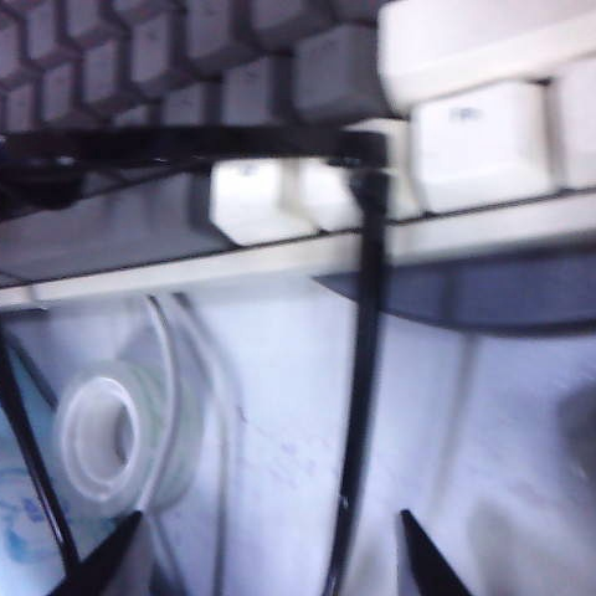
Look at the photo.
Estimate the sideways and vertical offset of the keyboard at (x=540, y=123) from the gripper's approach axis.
Move the gripper 4.2 centimeters to the right and 5.8 centimeters up.
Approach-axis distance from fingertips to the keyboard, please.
Around 2.8 centimeters to go.
